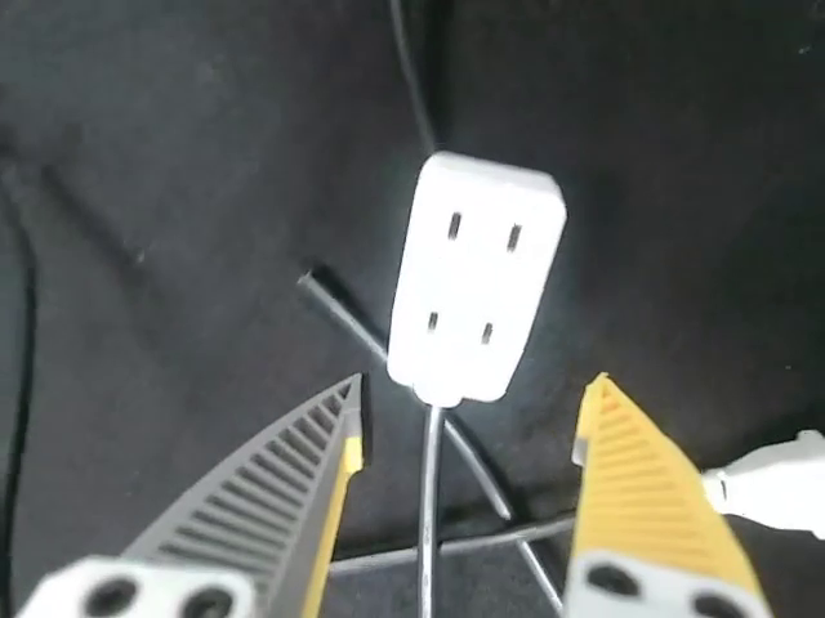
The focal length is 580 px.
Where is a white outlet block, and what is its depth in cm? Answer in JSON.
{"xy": [471, 276], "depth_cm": 12.0}
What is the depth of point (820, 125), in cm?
12.3
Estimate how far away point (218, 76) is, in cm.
13.5
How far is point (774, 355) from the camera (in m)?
0.140
